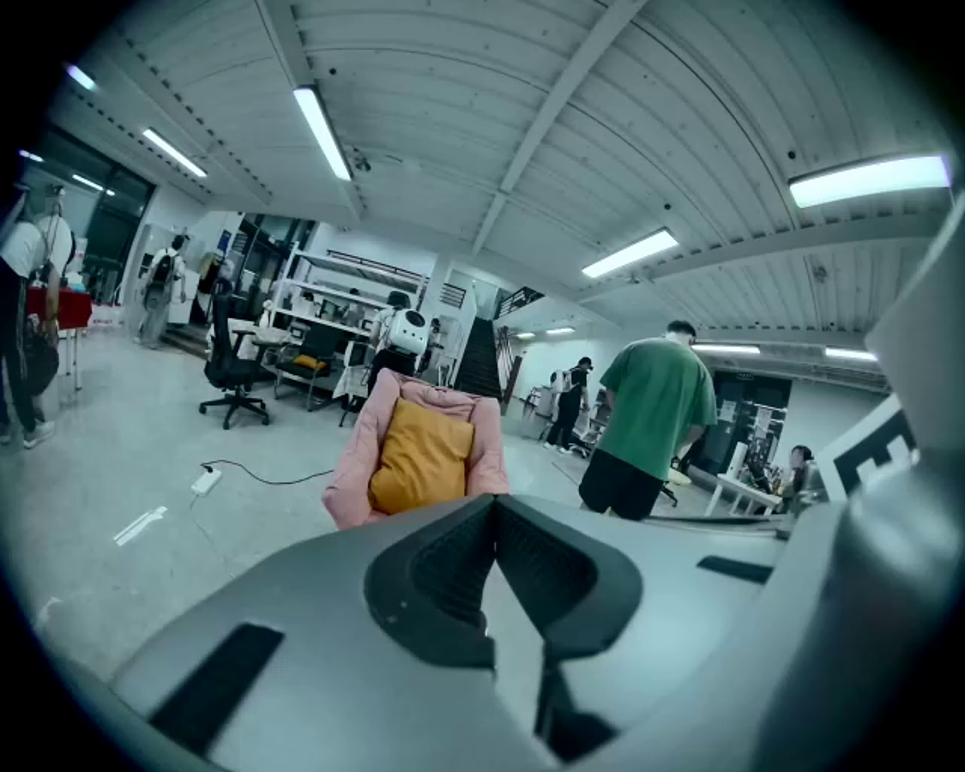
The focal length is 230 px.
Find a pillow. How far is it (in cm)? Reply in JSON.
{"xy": [427, 447], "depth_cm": 84.8}
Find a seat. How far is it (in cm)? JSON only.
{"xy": [347, 495], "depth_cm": 52.7}
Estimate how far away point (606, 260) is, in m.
2.042
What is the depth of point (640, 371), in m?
0.981
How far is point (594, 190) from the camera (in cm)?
159.8
